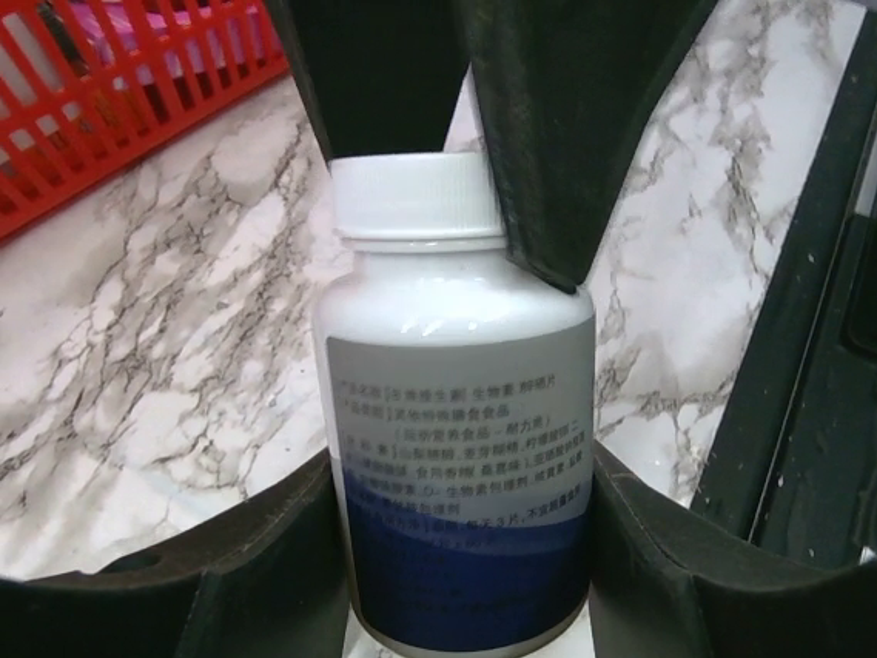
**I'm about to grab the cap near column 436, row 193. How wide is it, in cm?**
A gripper closing on the cap near column 436, row 193 needs an opening of about 1.2 cm.

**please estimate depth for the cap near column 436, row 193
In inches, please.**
Looking through the camera, the cap near column 436, row 193 is about 3.4 in away.

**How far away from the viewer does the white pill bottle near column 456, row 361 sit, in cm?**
The z-distance from the camera to the white pill bottle near column 456, row 361 is 8.8 cm.

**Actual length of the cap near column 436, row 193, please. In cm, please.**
The physical length of the cap near column 436, row 193 comes to roughly 2.5 cm.

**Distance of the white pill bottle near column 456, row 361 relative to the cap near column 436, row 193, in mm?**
The direct distance between the cap near column 436, row 193 and the white pill bottle near column 456, row 361 works out to 24 mm.

